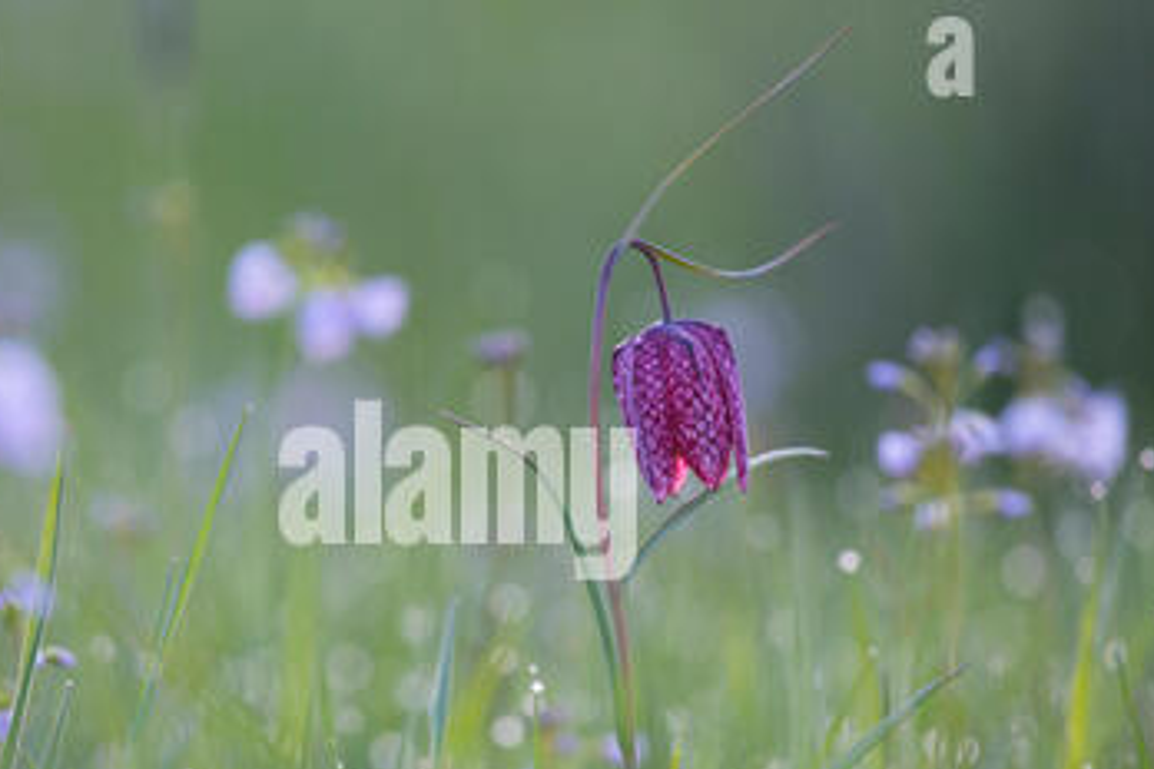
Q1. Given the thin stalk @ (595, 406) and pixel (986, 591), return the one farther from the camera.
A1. pixel (986, 591)

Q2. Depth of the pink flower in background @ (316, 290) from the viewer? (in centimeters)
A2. ~67 centimeters

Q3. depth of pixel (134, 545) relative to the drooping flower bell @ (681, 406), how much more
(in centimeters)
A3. ~17 centimeters

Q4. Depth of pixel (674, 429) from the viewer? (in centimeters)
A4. ~48 centimeters

